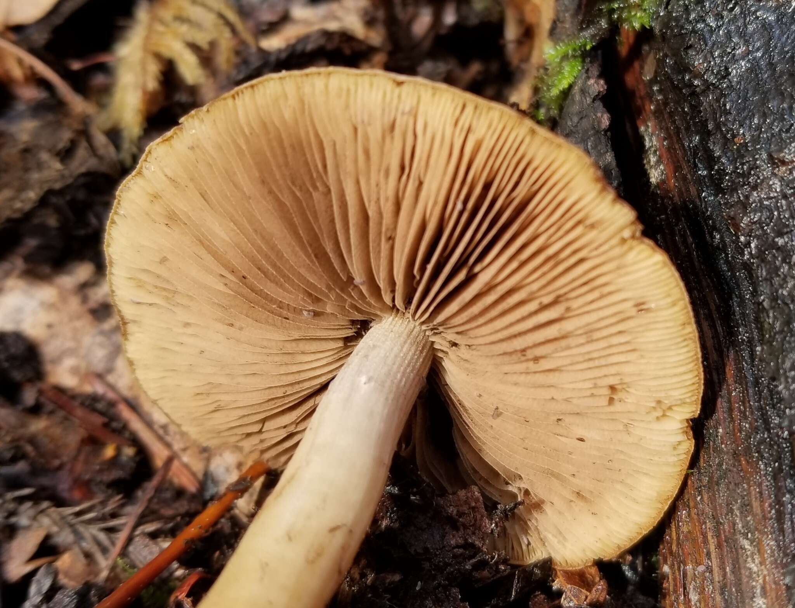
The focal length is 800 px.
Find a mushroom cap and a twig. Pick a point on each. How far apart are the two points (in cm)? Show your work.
Mushroom cap: pixel (428, 251), depth ≈ 6.4 cm
Twig: pixel (136, 517), depth ≈ 8.2 cm
Difference in the image plane ≈ 3.9 cm
Depth difference = 8.2 − 6.4 = 1.8 cm
Straight-line distance = √(difference in the image plane² + depth difference²) = √(3.9² + 1.8²) = 4.3 cm
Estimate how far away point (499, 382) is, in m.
0.07
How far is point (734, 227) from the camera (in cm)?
6.5
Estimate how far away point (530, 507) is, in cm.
7.7
